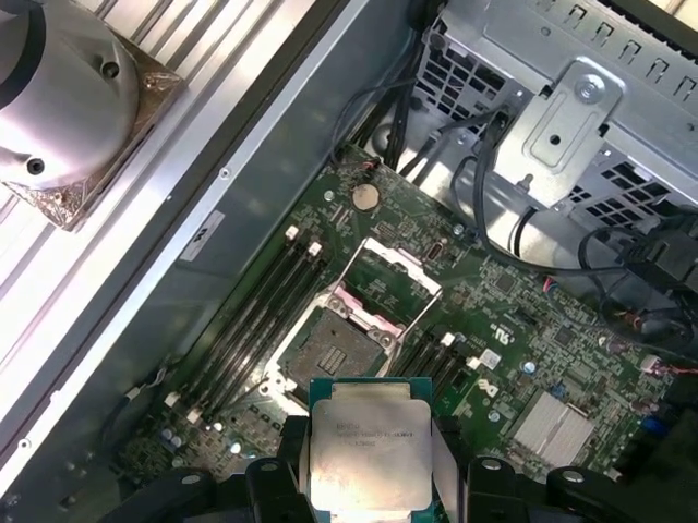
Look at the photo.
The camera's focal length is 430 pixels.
Prompt: For this image, is the camera closer to the cpu cover seen at (390, 287) or not, when compared with the point at (425, 458)?
Response: no

Prompt: how about the point at (149, 49), is it farther than 0.86 metres from the camera
Response: no

Prompt: Tell me how far into the scene the point at (660, 356) sits, measured from the camera. (Unit: meters)
Response: approximately 0.316 metres

Prompt: Is the distance from the camera to the point at (45, 423) smaller than the distance from the camera to the point at (430, 296)?
Response: yes

Prompt: How distant is the point at (430, 296) from the cpu cover seen at (390, 287)? (Unit: meters)
Response: approximately 0.030 metres

Prompt: Give the 3D distance separating the point at (45, 423) and the point at (490, 192). (Unit: meters)
Response: approximately 0.316 metres

Prompt: Tell me how far into the scene the point at (173, 430) sits, measured from the camera. (Unit: meters)
Response: approximately 0.318 metres

Prompt: Q: distance between the point at (425, 458) and the point at (149, 49)? (Unit: meters)
Response: approximately 0.386 metres

